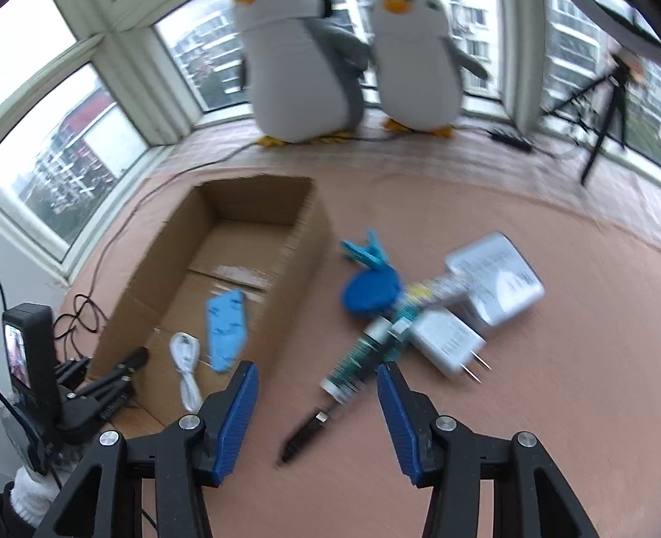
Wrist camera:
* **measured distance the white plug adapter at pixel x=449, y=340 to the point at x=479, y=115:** 0.375 m
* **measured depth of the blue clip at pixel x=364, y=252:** 0.239 m
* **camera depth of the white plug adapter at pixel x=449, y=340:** 0.184 m
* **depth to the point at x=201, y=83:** 0.507 m
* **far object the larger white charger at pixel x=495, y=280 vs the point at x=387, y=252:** The point at x=387, y=252
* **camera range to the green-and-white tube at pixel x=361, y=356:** 0.197 m
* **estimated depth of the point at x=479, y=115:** 0.359 m
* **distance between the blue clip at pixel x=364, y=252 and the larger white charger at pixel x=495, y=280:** 0.111 m
